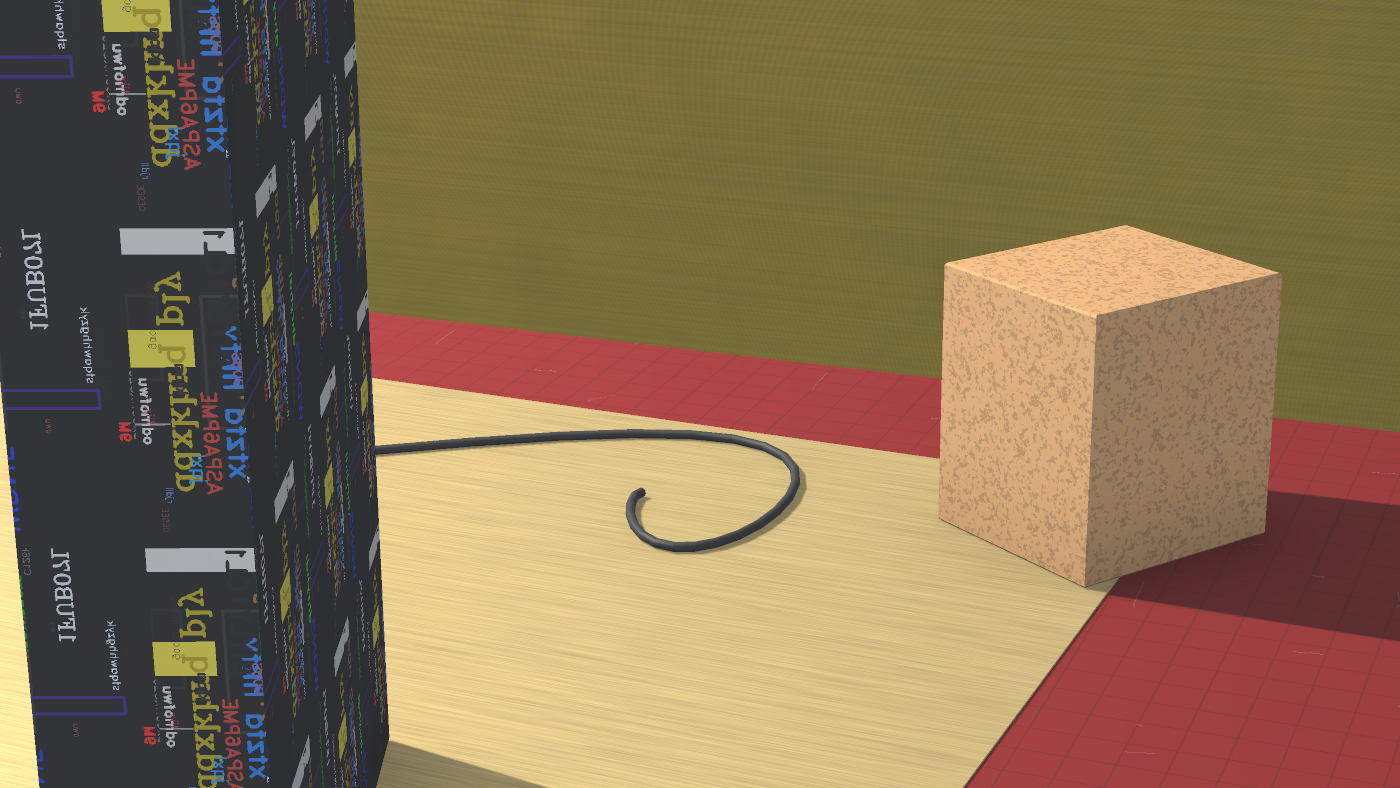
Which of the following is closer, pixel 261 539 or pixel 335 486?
pixel 261 539

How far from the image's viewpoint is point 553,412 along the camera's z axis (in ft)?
3.63

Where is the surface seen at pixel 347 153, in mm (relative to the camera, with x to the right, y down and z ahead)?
(-97, -66, 733)

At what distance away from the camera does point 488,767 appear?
31.61 inches

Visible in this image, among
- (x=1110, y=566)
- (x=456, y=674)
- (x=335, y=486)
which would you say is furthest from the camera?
(x=1110, y=566)

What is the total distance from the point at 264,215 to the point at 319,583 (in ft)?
0.39

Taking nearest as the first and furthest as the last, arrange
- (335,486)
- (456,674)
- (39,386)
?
(39,386) < (335,486) < (456,674)

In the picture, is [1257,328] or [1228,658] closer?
[1228,658]

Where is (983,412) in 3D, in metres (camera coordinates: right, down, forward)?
(0.102, 0.007, 0.956)

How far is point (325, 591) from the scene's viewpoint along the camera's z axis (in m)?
0.69

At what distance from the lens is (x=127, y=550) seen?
1.925 ft

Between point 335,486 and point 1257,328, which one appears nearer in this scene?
point 335,486

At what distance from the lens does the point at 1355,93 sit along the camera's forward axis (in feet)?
4.15

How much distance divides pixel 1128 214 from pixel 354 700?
2.237 feet

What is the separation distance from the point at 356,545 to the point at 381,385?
0.40 meters

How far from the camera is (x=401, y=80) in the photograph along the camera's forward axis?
1454 millimetres

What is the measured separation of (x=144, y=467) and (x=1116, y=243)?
491mm

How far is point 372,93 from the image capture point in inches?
57.61

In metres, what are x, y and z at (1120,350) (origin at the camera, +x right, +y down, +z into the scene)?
(0.143, -0.015, 0.907)

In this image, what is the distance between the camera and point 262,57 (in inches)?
23.58

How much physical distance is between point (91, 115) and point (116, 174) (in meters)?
0.01

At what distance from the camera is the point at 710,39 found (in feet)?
4.53

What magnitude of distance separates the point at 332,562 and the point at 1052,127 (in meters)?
0.70
